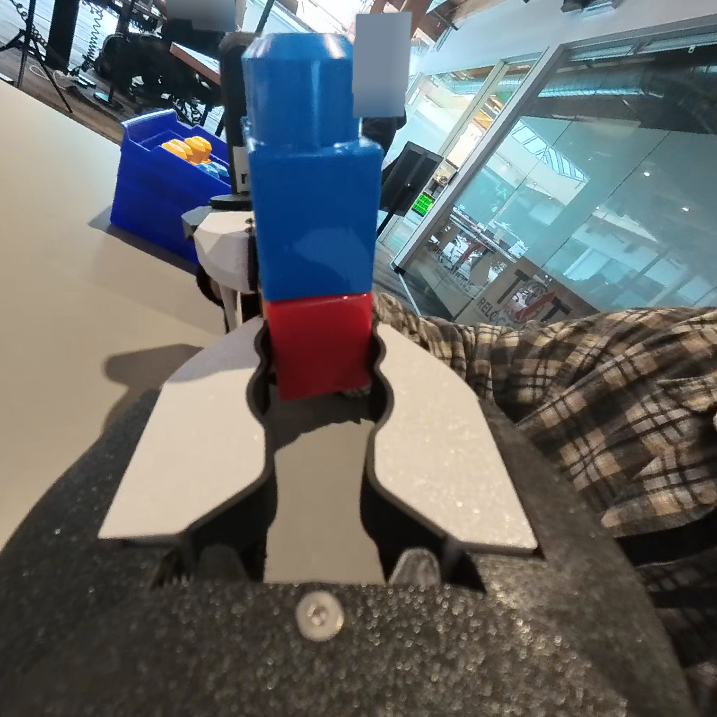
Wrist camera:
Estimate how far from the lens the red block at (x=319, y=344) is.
Close to 0.118 m.
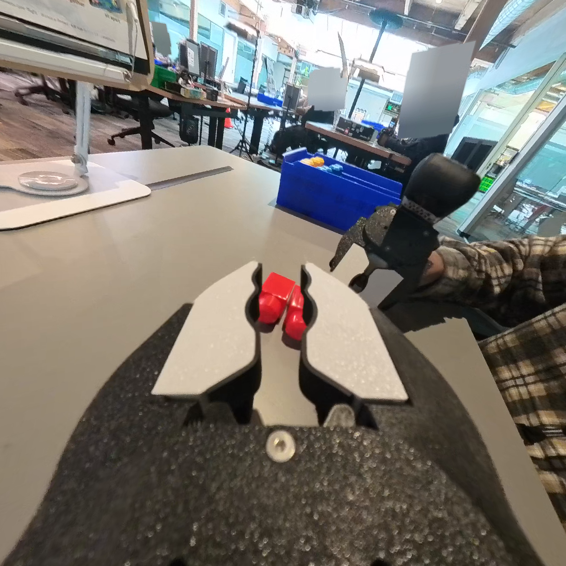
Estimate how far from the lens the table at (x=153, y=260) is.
Close to 0.287 m.
